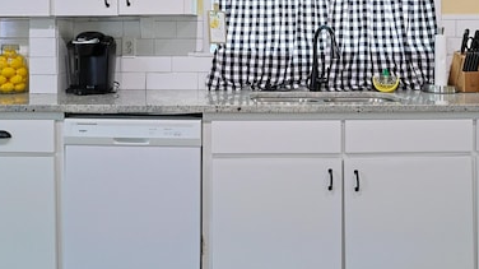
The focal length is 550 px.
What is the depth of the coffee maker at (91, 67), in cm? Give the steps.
Edges: (90, 31), (90, 94)
Real size ~ 33.0 cm
Size in the image = 94 - 31 = 63 px
Depth = focal length * real size / size in the image = 550 * 33.0 / 63 = 288.1 cm
